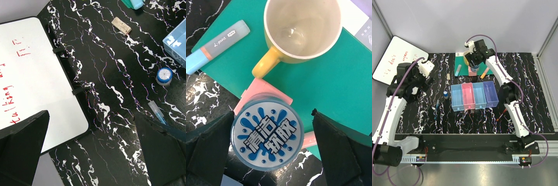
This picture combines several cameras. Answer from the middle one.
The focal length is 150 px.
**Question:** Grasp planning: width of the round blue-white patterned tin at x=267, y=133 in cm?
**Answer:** For the round blue-white patterned tin at x=267, y=133, the width is 6.1 cm.

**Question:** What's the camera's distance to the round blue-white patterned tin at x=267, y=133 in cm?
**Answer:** The range from the camera to the round blue-white patterned tin at x=267, y=133 is 12.8 cm.

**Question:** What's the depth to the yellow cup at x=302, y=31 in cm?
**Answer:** The camera sees the yellow cup at x=302, y=31 at a depth of 23.8 cm.

